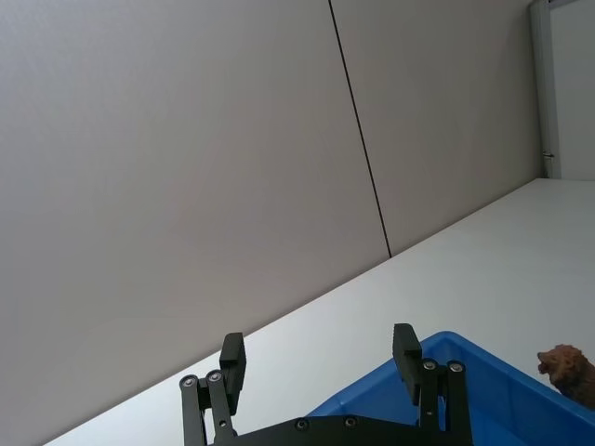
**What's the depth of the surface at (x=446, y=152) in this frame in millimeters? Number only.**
679

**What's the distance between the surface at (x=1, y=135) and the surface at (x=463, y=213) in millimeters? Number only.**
736

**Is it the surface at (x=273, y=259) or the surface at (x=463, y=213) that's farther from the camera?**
surface at (x=463, y=213)

